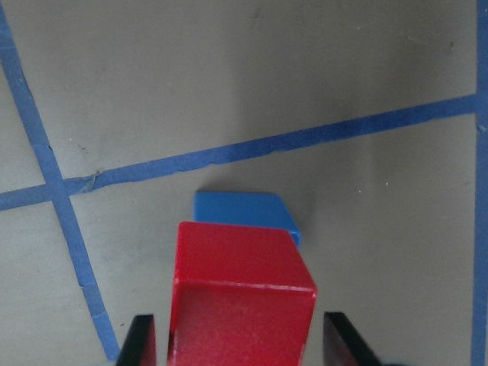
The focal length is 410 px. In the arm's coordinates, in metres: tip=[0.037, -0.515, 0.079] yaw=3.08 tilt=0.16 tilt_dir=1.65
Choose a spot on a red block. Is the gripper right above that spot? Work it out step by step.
Red block: at (244, 287)
Spot straight below the gripper: (238, 332)
Offset right in the image ≈ 0.001 m
Offset up in the image ≈ 0.028 m
Image right, in the arm's axes = (cos(yaw), sin(yaw)) = (cos(3.08), sin(3.08)) = (-0.998, 0.062)
Image up, in the arm's axes = (-sin(yaw), cos(yaw)) = (-0.062, -0.998)
Move = offset right × image right + offset up × image up = 0.001 × (-0.998, 0.062) + 0.028 × (-0.062, -0.998) = (-0.003, -0.028) m
Goal = tip + move = (0.037, -0.515) + (-0.003, -0.028) = (0.034, -0.543) m
Distance to move = √((-0.003)² + (-0.028)²) = 0.028 m
Lined up (within 0.02 m)? 0.028 ≥ 0.02, so no
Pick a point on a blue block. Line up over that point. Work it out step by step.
Blue block: at (247, 209)
Spot straight below the gripper: (238, 332)
Offset right in the image ≈ 0.011 m
Offset up in the image ≈ 0.031 m
Image right, in the arm's axes = (cos(yaw), sin(yaw)) = (cos(3.08), sin(3.08)) = (-0.998, 0.062)
Image up, in the arm's axes = (-sin(yaw), cos(yaw)) = (-0.062, -0.998)
Move = offset right × image right + offset up × image up = 0.011 × (-0.998, 0.062) + 0.031 × (-0.062, -0.998) = (-0.013, -0.030) m
Goal = tip + move = (0.037, -0.515) + (-0.013, -0.030) = (0.024, -0.545) m
Distance to move = √((-0.013)² + (-0.030)²) = 0.033 m
Lined up before the move (within 0.02 m)? 0.033 ≥ 0.02, so no
